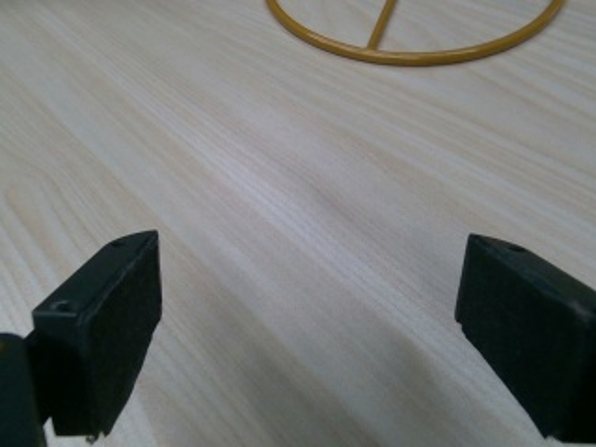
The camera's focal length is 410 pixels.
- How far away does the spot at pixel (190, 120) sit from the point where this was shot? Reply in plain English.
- The spot at pixel (190, 120) sits about 7.1 in away.
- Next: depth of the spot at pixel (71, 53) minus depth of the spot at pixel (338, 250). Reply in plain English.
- That's about 2.6 in.
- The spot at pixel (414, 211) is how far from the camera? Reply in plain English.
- I'd say 6.0 in.
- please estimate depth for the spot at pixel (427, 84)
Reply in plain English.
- It's about 7.3 in away.
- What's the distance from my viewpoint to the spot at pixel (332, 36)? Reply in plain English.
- The spot at pixel (332, 36) sits about 8.1 in away.
